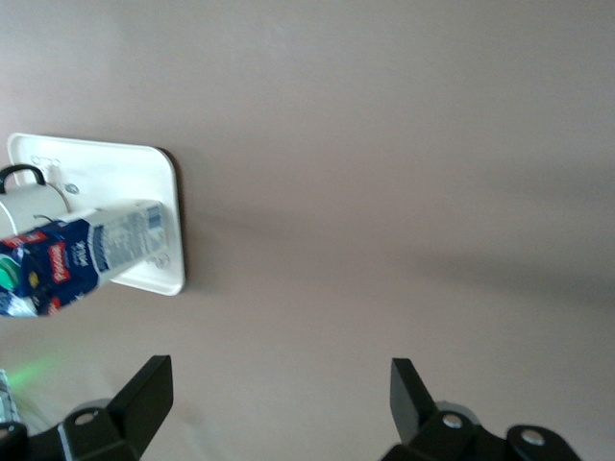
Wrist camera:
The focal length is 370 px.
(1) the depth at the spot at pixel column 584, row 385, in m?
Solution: 0.400 meters
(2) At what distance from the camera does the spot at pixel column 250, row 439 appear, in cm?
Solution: 61.9 centimeters
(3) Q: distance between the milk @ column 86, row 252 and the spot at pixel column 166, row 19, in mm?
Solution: 283 millimeters
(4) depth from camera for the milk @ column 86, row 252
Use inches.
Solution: 16.6 inches
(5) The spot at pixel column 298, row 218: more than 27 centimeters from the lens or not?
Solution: Yes
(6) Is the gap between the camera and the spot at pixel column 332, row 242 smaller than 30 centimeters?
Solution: No
